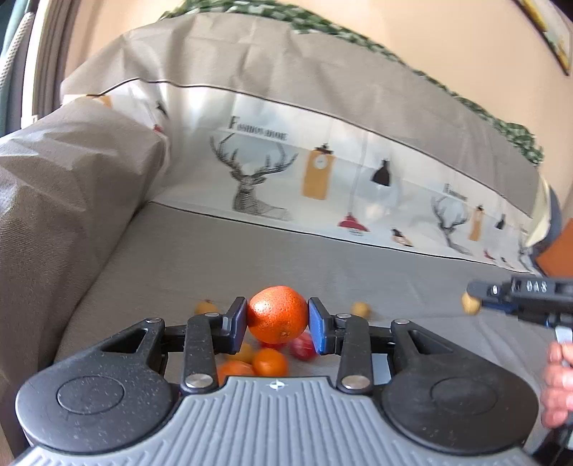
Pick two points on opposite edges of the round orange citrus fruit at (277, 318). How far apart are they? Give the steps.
Real span ≈ 3.2 cm
Edges: (277, 286), (277, 343)
Span in pixels = 343 − 286 = 57 px
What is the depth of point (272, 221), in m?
0.520
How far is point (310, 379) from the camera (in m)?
0.062
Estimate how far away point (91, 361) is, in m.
0.058
